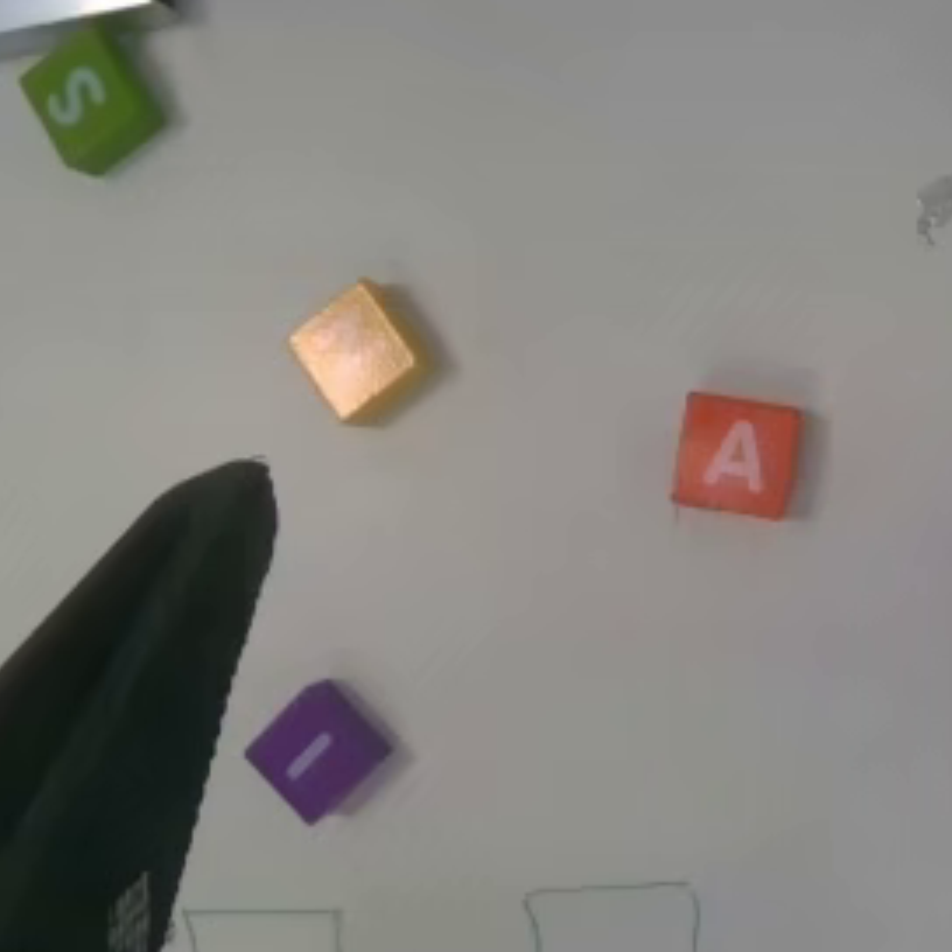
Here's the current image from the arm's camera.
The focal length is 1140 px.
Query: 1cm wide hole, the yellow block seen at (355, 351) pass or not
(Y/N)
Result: N.
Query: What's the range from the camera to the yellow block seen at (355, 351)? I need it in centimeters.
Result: It's roughly 31.6cm from the lens.
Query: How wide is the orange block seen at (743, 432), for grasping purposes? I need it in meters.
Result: Around 0.031m, I'd say.
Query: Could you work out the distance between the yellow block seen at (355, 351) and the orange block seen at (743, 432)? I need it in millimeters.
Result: About 110mm apart.
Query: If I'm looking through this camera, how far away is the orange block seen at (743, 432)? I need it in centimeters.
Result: The camera is 29.8cm from the orange block seen at (743, 432).
